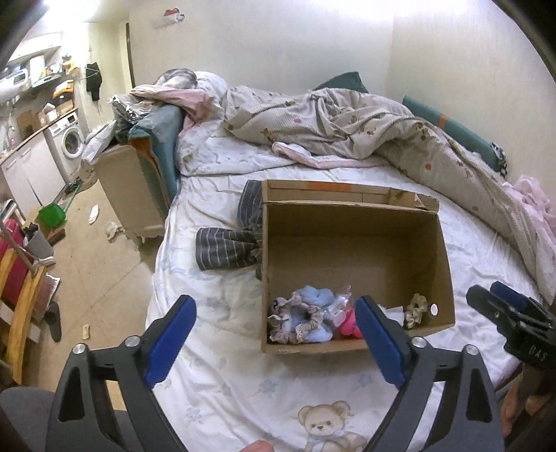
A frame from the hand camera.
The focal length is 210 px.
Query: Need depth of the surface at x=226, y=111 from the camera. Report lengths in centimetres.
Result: It's about 80.2 centimetres away.
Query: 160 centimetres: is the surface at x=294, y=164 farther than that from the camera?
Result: nope
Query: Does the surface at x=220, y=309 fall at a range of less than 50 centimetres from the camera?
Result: yep
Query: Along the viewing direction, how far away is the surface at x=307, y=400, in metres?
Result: Somewhere near 0.229 metres.
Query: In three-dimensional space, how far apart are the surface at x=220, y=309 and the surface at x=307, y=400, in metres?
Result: That's roughly 0.195 metres.
